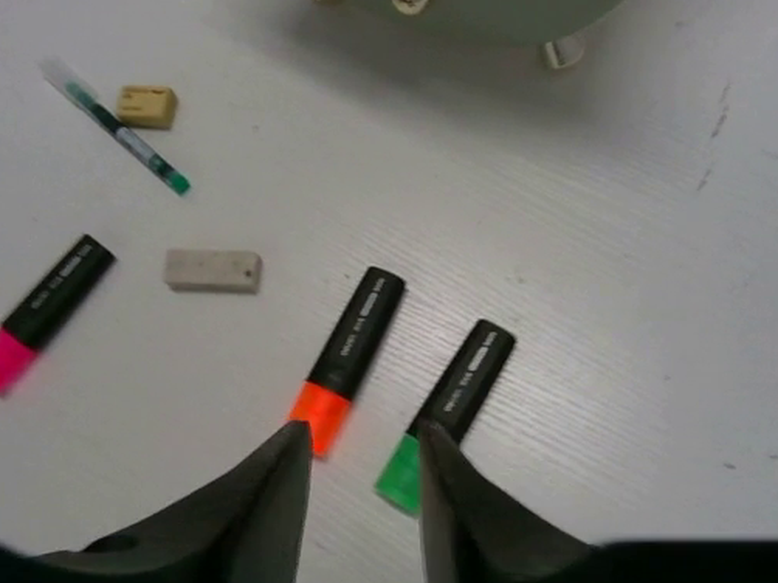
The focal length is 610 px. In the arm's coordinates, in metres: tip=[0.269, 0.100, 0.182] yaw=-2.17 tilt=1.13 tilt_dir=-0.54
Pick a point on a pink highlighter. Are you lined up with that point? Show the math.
Pink highlighter: at (8, 354)
Going straight down, the gripper lands at: (420, 479)
Error right in the picture ≈ -0.237 m
Error up in the picture ≈ 0.070 m
Picture right, in the arm's axes = (cos(yaw), sin(yaw)) = (cos(-2.17), sin(-2.17)) = (-0.564, -0.826)
Picture up, in the arm's axes = (-sin(yaw), cos(yaw)) = (0.826, -0.564)
Move = error right * picture right + error up * picture up = -0.237 * (-0.564, -0.826) + 0.070 * (0.826, -0.564) = (0.191, 0.156) m
Target = tip + move = (0.269, 0.100) + (0.191, 0.156) = (0.460, 0.256) m
Length of the move = sqrt(0.191^2 + 0.156^2) = 0.247 m
Lined up (within 0.02 m)? 0.247 >= 0.02, so no
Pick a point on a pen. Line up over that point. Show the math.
Pen: at (59, 75)
Going straight down, the gripper lands at: (420, 479)
Error right in the picture ≈ -0.238 m
Error up in the picture ≈ 0.263 m
Picture right, in the arm's axes = (cos(yaw), sin(yaw)) = (cos(-2.17), sin(-2.17)) = (-0.564, -0.826)
Picture up, in the arm's axes = (-sin(yaw), cos(yaw)) = (0.826, -0.564)
Move = error right * picture right + error up * picture up = -0.238 * (-0.564, -0.826) + 0.263 * (0.826, -0.564) = (0.351, 0.048) m
Target = tip + move = (0.269, 0.100) + (0.351, 0.048) = (0.620, 0.148) m
Length of the move = sqrt(0.351^2 + 0.048^2) = 0.354 m
Lined up before moving (within 0.02 m)? 0.354 >= 0.02, so no
